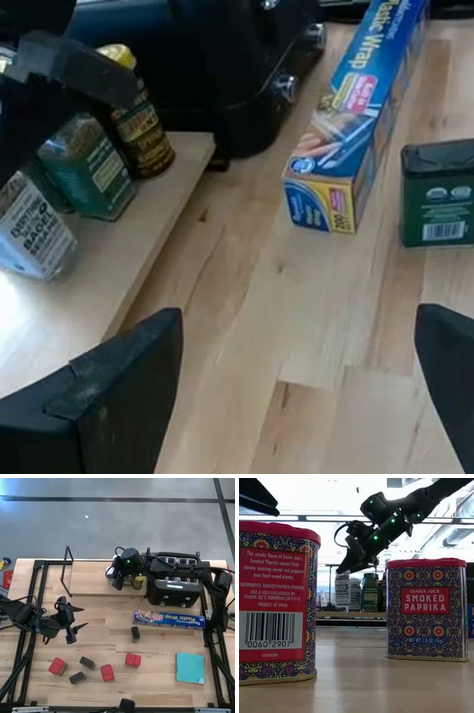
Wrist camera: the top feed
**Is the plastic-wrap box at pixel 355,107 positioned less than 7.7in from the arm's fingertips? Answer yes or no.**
No.

